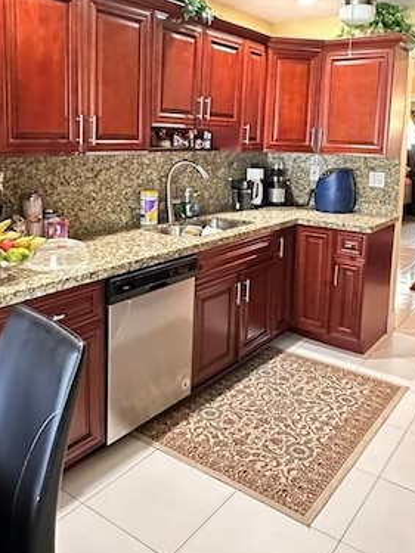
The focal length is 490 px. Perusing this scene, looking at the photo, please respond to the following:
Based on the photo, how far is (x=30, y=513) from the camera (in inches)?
44.0

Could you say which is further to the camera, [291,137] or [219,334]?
[291,137]

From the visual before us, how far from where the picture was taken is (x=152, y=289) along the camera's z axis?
97.3 inches

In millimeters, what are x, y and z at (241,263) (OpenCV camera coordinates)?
(215, -118, 3124)

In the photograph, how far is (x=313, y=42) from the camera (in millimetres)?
3509

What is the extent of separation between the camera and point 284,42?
3.51m

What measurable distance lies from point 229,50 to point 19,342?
2649 mm

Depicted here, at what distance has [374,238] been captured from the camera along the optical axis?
3431 millimetres

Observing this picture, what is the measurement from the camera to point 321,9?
3.65m

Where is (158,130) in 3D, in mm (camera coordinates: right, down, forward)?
(-322, -991, 3131)

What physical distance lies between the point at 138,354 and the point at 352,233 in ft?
5.72

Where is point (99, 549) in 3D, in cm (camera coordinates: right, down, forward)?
(-40, 99, 204)

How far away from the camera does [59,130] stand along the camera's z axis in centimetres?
230

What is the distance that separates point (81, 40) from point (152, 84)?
523 mm

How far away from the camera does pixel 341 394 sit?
3109 millimetres

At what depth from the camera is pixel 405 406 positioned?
3.04 metres

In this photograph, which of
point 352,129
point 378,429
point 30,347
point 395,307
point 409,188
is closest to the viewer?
point 30,347

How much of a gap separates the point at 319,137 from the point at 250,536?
2710 mm

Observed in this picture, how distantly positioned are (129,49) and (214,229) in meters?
1.31

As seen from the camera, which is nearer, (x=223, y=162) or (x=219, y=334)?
(x=219, y=334)

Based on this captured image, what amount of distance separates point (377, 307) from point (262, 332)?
895 millimetres

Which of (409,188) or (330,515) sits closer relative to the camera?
(330,515)

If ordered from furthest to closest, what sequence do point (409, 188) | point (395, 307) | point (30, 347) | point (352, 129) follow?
point (409, 188) → point (395, 307) → point (352, 129) → point (30, 347)
